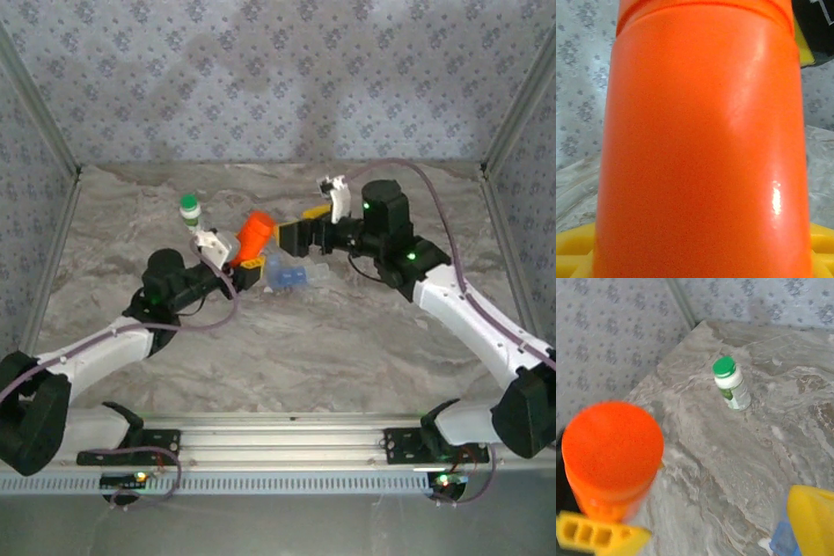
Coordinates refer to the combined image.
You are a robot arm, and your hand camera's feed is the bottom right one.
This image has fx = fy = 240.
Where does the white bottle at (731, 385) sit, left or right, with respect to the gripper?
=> right
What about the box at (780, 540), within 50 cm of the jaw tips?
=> yes
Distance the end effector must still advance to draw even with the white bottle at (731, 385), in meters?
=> 0.34
